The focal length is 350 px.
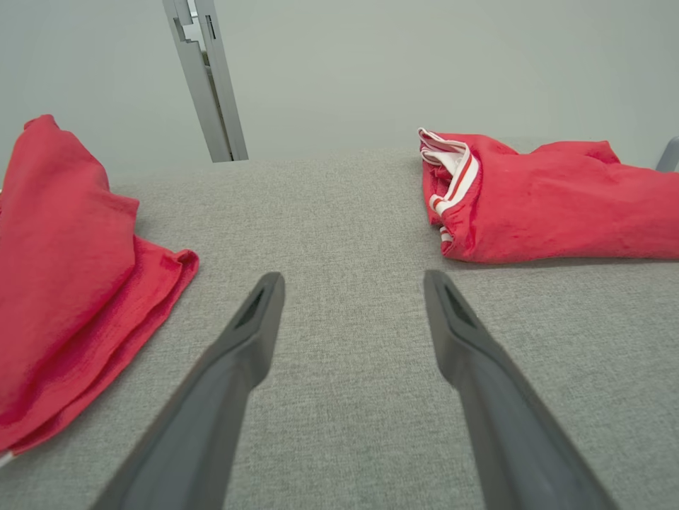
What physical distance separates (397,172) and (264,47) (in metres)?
0.418

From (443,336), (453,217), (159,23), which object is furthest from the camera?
(159,23)

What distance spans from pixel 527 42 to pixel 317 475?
0.762 m

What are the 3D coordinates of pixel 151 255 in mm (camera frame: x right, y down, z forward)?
(-131, 0, 242)

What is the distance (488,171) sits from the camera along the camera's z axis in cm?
26.6

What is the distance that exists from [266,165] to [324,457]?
0.315 m

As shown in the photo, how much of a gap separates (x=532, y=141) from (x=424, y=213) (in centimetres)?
22.3

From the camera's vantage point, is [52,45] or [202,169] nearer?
[202,169]

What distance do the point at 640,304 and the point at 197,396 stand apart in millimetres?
256

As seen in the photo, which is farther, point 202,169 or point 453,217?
point 202,169

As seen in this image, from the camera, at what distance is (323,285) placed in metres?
0.230

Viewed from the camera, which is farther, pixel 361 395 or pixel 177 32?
pixel 177 32

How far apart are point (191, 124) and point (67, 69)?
8.71 inches

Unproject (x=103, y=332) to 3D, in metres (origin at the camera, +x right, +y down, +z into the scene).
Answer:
(-0.135, 0.044, 0.197)

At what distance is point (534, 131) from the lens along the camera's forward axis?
2.390 feet

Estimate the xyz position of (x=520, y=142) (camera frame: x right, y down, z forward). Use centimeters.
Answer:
(21.3, -13.2, 40.7)

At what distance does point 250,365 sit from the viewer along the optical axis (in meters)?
0.081

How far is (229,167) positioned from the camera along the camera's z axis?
40.1 centimetres

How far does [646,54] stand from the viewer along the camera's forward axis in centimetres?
63.9

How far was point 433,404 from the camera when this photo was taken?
6.71 inches

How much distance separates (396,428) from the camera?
164 millimetres

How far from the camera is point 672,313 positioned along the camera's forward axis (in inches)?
8.04

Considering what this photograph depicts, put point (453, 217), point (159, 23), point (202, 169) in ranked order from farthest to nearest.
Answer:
point (159, 23) > point (202, 169) > point (453, 217)
